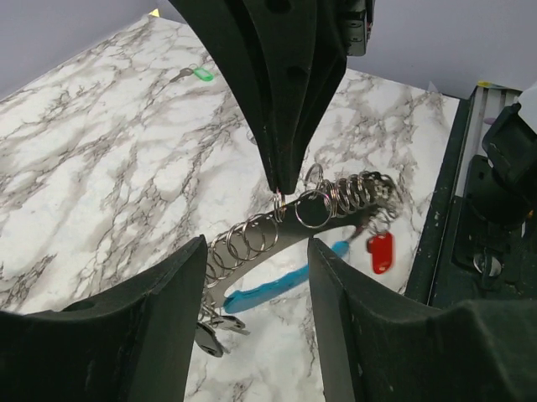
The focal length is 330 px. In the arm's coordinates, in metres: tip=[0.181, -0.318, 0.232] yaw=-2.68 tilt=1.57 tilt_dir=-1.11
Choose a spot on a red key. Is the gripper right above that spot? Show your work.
Red key: pixel (381, 243)
Where the gripper would land: (263, 367)
Offset right in the image ≈ 0.101 m
Offset up in the image ≈ 0.075 m
Image right, in the arm's axes = (cos(yaw), sin(yaw)) = (cos(-2.68), sin(-2.68)) = (-0.895, -0.445)
Image up, in the arm's axes = (-sin(yaw), cos(yaw)) = (0.445, -0.895)
Move = offset right × image right + offset up × image up = 0.101 × (-0.895, -0.445) + 0.075 × (0.445, -0.895) = (-0.057, -0.112) m
Target = tip + move = (0.181, -0.318) + (-0.057, -0.112) = (0.124, -0.430) m
Distance to move = √((-0.057)² + (-0.112)²) = 0.126 m
Lined up (within 0.02 m)? 0.126 ≥ 0.02, so no
